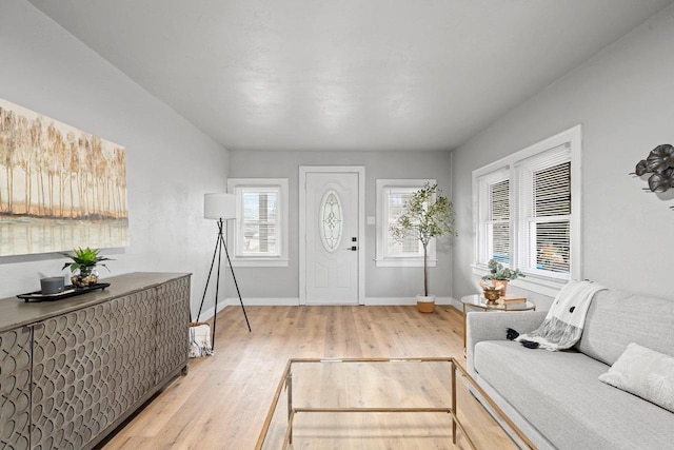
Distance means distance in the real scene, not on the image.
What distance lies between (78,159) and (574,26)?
333 cm

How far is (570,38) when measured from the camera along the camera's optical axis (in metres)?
2.57

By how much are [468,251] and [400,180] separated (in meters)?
1.53

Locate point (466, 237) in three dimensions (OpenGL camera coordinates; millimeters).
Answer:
(1869, -183, -5559)

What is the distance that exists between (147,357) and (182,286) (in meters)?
0.71

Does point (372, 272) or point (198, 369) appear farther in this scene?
point (372, 272)

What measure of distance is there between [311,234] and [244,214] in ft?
3.68

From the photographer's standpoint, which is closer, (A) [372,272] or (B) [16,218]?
(B) [16,218]

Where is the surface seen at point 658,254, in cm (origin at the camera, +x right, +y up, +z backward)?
(194, -18, -231)

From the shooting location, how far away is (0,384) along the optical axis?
1502 mm

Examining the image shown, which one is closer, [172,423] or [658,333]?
[658,333]

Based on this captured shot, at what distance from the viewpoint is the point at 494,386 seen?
8.15 feet

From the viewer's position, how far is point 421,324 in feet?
16.3

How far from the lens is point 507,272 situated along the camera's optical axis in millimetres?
3668

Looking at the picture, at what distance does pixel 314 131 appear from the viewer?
495 cm

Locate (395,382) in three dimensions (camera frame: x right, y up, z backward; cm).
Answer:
(47, -127, -309)

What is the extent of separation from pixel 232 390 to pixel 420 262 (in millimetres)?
3888

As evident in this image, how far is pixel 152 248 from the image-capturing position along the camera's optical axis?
12.0 feet

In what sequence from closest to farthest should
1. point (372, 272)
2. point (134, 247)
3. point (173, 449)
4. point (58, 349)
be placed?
point (58, 349) → point (173, 449) → point (134, 247) → point (372, 272)

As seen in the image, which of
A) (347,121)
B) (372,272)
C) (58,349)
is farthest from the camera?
(372,272)

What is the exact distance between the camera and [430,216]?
18.5 ft

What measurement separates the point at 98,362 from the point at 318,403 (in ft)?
4.72

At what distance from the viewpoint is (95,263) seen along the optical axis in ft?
7.91
